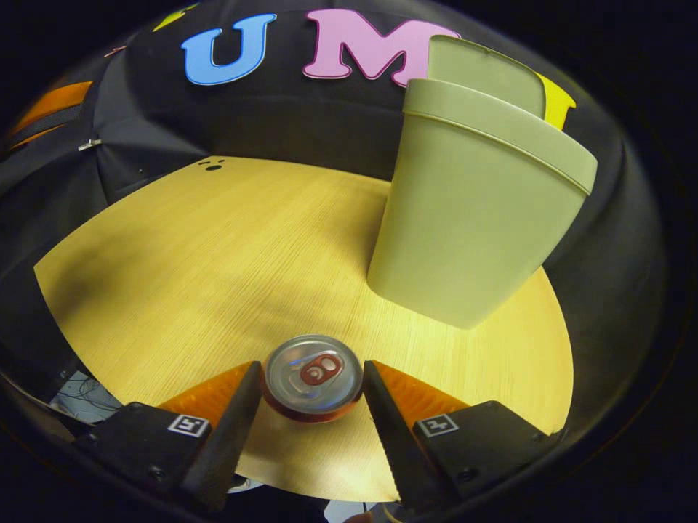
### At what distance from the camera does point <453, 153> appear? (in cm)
It's about 14.7 cm away.

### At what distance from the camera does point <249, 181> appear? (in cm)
It's about 49.7 cm away.

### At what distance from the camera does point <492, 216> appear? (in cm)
It's about 16.4 cm away.

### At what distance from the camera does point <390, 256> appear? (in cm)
It's about 23.9 cm away.

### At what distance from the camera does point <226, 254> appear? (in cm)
It's about 29.4 cm away.

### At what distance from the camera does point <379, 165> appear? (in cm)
It's about 57.3 cm away.

